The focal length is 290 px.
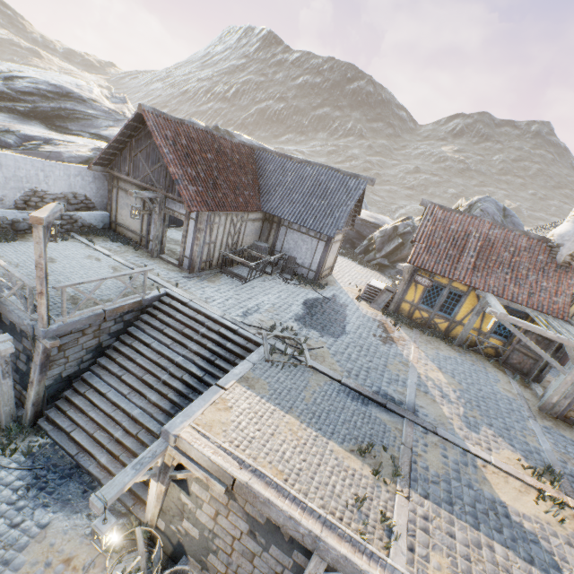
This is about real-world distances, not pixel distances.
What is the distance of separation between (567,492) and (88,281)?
13800mm

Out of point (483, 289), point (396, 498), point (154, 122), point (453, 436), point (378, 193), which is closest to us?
point (396, 498)

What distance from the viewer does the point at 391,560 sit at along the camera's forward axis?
482cm

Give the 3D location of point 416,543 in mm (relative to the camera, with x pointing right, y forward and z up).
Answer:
(2378, 5266, -4698)

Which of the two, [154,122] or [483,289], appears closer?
[154,122]

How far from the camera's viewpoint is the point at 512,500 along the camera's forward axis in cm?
671

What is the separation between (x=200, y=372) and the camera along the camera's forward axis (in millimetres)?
9109

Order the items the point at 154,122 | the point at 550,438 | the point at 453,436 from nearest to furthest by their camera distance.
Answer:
the point at 453,436 → the point at 550,438 → the point at 154,122

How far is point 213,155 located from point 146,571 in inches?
566

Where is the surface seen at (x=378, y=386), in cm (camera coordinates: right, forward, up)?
(296, 925, -319)

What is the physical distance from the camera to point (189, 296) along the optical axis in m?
11.0

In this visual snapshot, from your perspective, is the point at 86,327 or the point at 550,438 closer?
the point at 86,327

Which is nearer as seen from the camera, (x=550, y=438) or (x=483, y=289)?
(x=550, y=438)

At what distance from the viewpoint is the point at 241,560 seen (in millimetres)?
5855

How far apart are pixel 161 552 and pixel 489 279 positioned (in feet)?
48.9

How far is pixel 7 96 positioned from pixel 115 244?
1683 cm

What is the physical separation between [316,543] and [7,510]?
716 cm

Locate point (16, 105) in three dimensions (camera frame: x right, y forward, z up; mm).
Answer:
(-18608, 19750, 12498)

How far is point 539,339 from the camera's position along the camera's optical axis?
1216 cm

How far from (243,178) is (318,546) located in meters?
14.7

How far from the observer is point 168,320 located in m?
10.2

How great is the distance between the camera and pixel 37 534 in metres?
6.39

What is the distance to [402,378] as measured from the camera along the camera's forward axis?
32.8 ft
